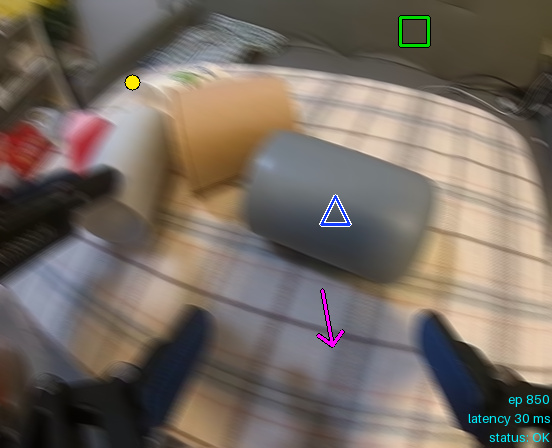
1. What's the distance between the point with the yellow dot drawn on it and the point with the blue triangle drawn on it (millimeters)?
435
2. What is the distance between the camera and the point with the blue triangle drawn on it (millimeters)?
148
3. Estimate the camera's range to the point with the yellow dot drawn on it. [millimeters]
405
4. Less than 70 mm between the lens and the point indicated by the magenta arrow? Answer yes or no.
No
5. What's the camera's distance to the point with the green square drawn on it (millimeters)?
637
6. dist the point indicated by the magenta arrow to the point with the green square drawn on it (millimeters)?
849
